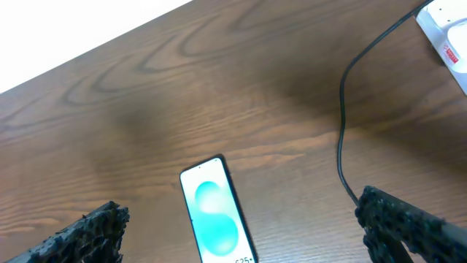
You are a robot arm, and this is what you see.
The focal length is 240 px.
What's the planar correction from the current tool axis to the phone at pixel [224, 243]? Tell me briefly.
The gripper should go 1.0cm to the left and 20.1cm down.

